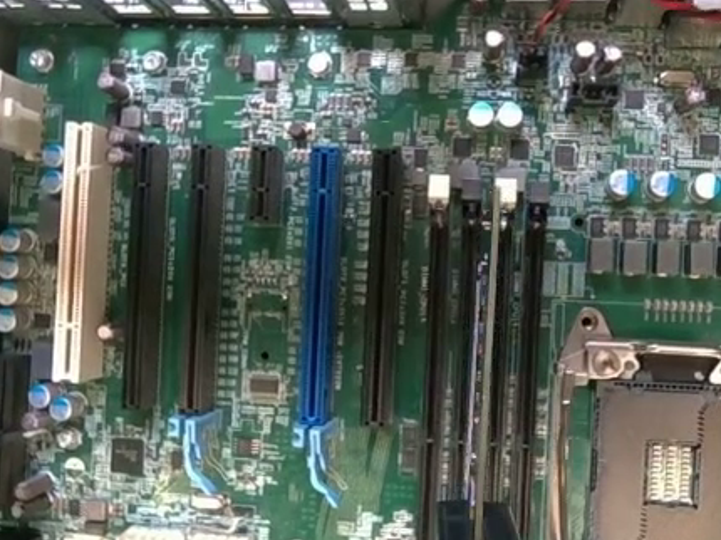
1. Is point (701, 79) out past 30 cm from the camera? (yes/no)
no
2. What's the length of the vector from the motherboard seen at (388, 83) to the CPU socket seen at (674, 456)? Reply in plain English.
Straight-line distance, the motherboard seen at (388, 83) to the CPU socket seen at (674, 456): 15.6 cm.
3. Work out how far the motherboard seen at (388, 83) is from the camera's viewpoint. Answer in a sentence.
Judging by eye, the motherboard seen at (388, 83) is 22.4 cm from the camera.
